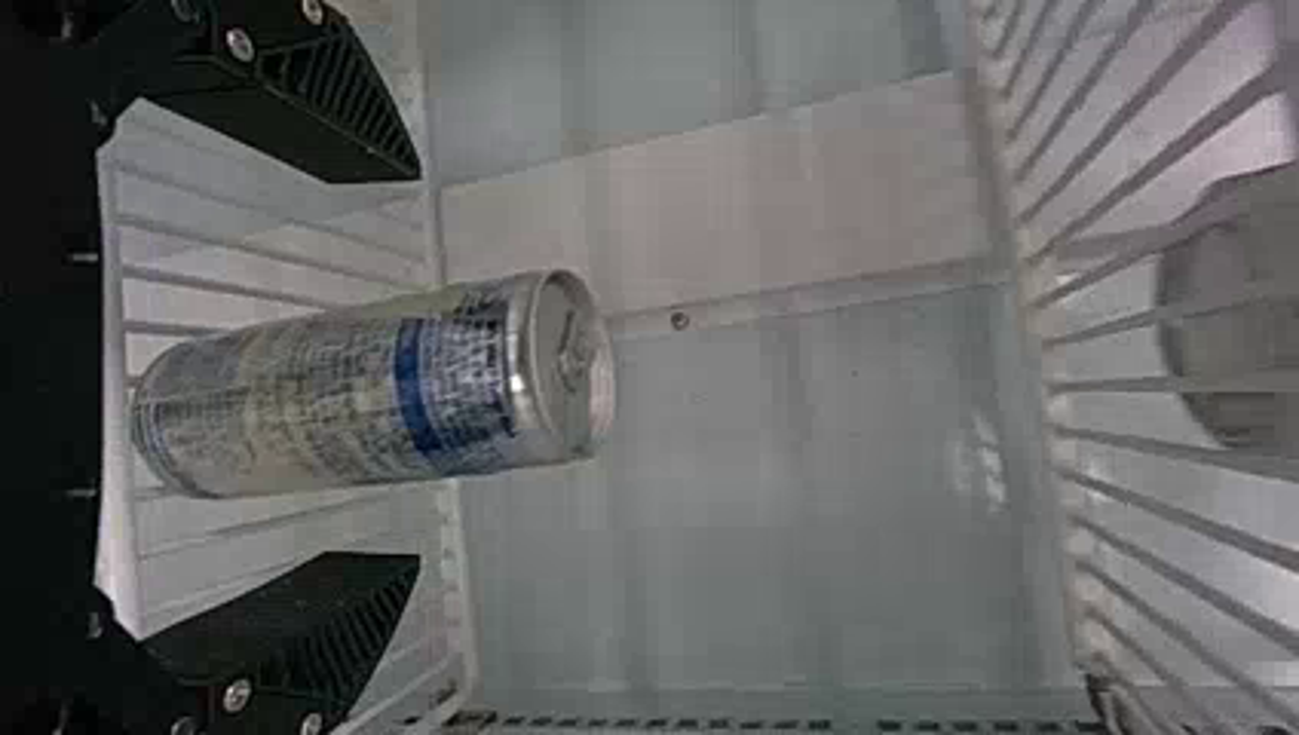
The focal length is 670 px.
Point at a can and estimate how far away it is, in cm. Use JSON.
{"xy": [329, 381], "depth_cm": 17.1}
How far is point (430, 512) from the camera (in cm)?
34.1
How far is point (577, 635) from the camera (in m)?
0.345
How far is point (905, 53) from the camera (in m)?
0.313
